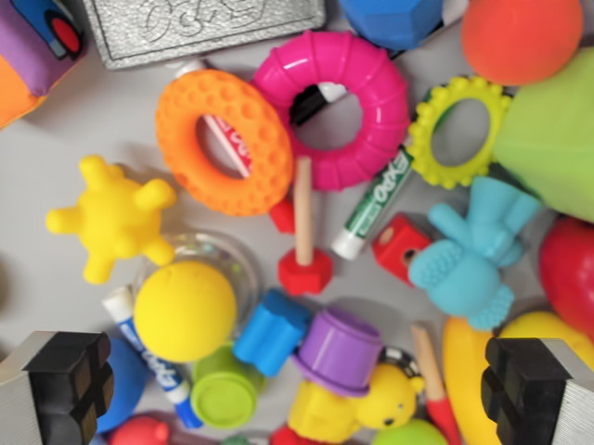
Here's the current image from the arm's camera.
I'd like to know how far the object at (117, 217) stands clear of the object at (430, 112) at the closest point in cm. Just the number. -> 14.0
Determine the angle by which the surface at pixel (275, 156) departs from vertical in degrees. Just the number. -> 73
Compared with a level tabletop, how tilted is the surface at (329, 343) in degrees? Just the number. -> 40
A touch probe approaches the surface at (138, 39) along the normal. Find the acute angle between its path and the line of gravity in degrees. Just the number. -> 4
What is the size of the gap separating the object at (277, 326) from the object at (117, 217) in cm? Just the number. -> 6.3
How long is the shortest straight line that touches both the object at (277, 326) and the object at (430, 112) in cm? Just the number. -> 11.8
